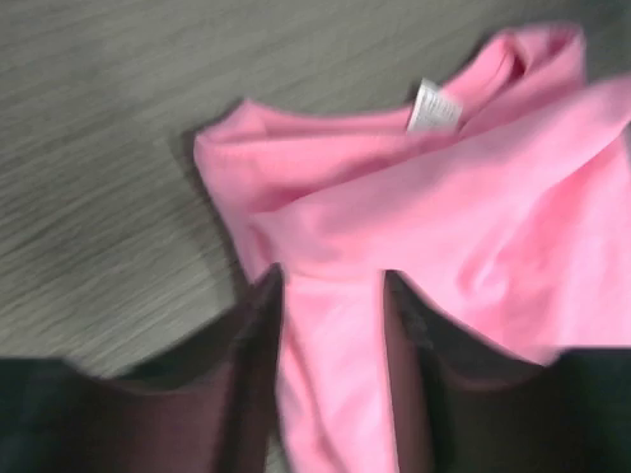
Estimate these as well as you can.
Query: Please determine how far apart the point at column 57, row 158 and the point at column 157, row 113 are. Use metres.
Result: ~0.038 m
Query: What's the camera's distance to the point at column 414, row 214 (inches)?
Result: ~8.4 in
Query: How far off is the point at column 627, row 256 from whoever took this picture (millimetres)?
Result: ~275 mm
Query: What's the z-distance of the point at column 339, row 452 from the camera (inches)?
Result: ~8.8 in
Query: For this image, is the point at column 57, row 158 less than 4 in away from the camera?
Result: No
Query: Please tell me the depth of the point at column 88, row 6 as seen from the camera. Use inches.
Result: ~6.9 in
